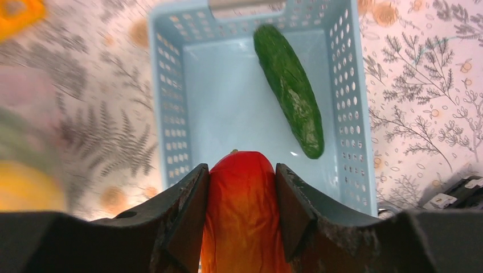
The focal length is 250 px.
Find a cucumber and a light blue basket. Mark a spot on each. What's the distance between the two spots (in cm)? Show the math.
Cucumber: pixel (281, 65), depth: about 28.1 cm
Light blue basket: pixel (220, 115), depth: about 33.2 cm
Offset across the image: about 9.0 cm
Depth offset = 33.2 - 28.1 = 5.1 cm
Total distance = sqrt(offset across the image^2 + depth offset^2) = sqrt(9.0^2 + 5.1^2) = 10.3 cm
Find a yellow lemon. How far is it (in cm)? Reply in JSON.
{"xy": [31, 190], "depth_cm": 18.5}
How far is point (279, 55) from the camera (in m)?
0.281
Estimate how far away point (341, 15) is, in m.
0.276
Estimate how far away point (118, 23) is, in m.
0.342
